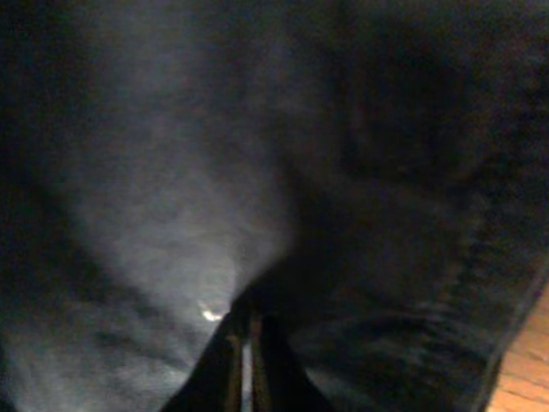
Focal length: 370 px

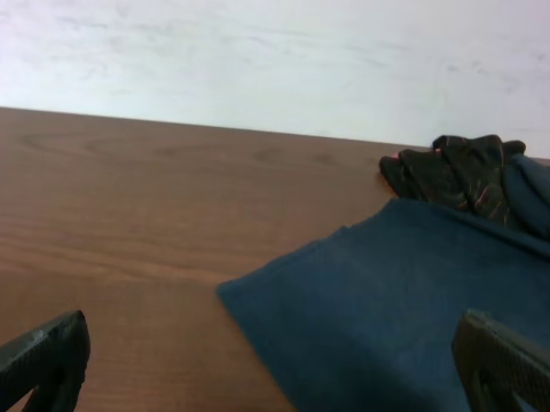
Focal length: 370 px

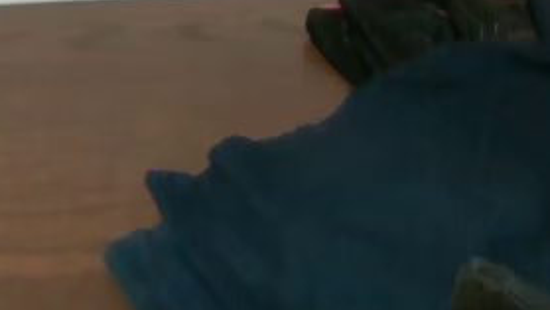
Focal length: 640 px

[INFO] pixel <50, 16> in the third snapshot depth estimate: 21 inches
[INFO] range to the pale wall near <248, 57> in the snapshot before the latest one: 21 inches
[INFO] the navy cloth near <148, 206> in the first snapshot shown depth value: 4 inches
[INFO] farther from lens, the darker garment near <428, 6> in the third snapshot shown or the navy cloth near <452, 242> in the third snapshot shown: The darker garment
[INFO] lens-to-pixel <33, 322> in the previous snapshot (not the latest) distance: 11 inches
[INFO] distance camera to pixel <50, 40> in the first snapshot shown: 3 inches
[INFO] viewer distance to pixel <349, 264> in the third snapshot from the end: 3 inches
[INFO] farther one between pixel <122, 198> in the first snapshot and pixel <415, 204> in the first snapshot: Pixel <122, 198> in the first snapshot
